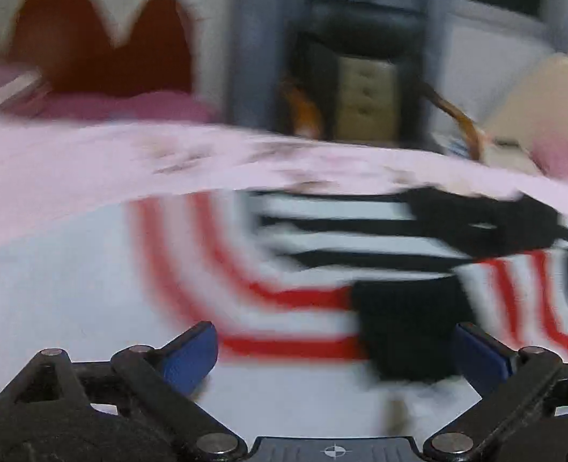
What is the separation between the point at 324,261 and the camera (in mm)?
260

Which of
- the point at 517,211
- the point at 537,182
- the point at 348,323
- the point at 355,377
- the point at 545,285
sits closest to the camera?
the point at 355,377

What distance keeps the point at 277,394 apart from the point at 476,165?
34.3cm

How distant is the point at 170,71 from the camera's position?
1.456 metres

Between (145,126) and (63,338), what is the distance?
301 millimetres

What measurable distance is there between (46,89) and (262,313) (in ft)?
5.203

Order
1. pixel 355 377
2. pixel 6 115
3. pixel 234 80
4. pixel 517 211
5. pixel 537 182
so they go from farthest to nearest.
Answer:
pixel 234 80
pixel 6 115
pixel 537 182
pixel 517 211
pixel 355 377

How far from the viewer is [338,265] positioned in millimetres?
258

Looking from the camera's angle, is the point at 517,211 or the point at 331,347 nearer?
the point at 331,347

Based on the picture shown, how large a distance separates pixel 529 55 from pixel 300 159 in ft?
5.224

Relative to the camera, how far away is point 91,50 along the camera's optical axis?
1.403 metres

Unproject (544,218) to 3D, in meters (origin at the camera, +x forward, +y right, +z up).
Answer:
(0.311, 0.234, 0.012)

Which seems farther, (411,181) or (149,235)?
(411,181)

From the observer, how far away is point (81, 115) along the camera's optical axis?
130.8 cm

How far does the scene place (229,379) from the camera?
183mm

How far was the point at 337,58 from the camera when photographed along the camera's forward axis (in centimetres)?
119.3

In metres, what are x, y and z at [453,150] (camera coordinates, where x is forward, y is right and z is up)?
(1.403, 0.629, 0.305)

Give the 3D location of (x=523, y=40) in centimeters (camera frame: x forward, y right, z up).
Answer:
(135.8, 99.2, 82.8)

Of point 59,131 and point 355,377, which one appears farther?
point 59,131

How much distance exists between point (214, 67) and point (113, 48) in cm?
43.6

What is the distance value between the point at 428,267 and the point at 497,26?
159.8 centimetres

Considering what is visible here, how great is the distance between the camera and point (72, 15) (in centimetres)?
133.0

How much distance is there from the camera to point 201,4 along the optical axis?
1340mm
